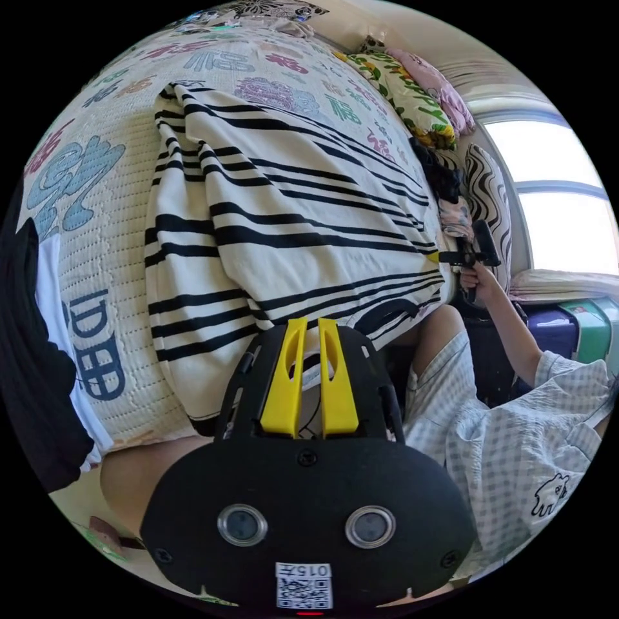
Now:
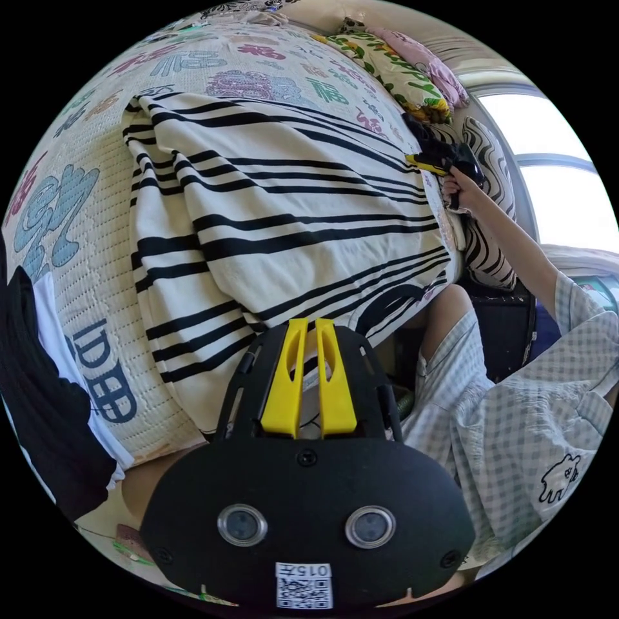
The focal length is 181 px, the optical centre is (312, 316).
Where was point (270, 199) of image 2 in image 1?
[283, 199]
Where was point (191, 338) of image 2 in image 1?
[194, 316]
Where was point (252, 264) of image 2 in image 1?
[260, 255]
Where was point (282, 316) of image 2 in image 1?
[284, 310]
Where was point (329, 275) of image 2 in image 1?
[331, 277]
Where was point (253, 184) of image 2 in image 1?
[269, 183]
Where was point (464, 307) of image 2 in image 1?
[456, 327]
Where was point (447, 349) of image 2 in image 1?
[439, 366]
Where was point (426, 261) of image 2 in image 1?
[422, 280]
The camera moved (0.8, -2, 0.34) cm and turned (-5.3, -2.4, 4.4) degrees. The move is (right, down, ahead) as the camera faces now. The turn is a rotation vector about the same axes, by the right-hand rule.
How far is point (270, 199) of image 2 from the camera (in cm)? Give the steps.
Same point in image 1: (283, 199)
Lens distortion: too large to triangulate
Estimated depth ≈ 14.4 cm
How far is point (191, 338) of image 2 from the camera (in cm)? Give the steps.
Same point in image 1: (194, 316)
Lens distortion: too large to triangulate
Estimated depth ≈ 11.6 cm
